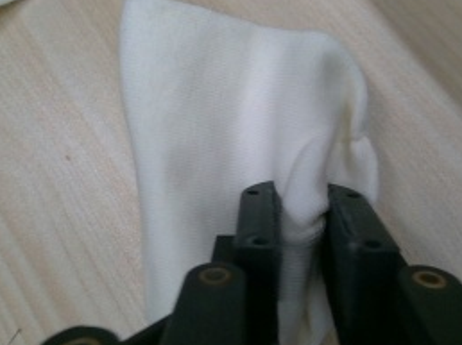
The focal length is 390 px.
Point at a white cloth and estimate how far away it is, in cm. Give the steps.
Location: (244, 92)
Opposite edges: (139, 186), (374, 160)
Size in the image = √((374 - 139)² + (186 - 160)²) = 236 px
Actual size ≈ 5.9 cm
Depth = focal length × actual size / size in the image = 390 × 5.9 / 236 = 9.8 cm
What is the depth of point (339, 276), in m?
0.077
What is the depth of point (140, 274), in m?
0.117
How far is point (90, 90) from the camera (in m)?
0.124
